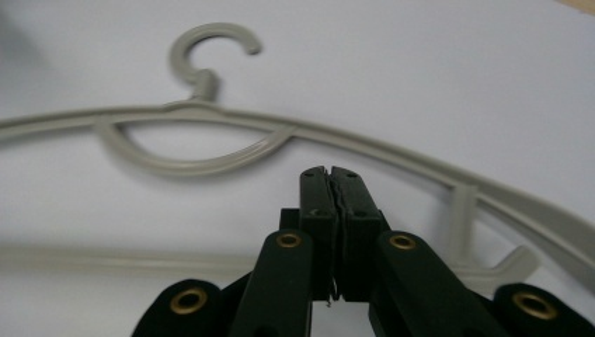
The distance from the camera to the spot at (167, 136) comes out to 19.7 centimetres.
Measured from the camera, the spot at (119, 73) is 22.4 centimetres away.
The spot at (153, 181) appears at a camera distance of 18.2 centimetres.
Of the spot at (63, 311) and the spot at (320, 221), the one farther from the camera is the spot at (63, 311).
The spot at (418, 193) lies at roughly 17.4 centimetres from the camera.
Seen from the camera, the spot at (308, 148) lies at a depth of 19.0 centimetres.
The distance separating the spot at (418, 193) and the spot at (320, 221) is roughly 11.7 centimetres.
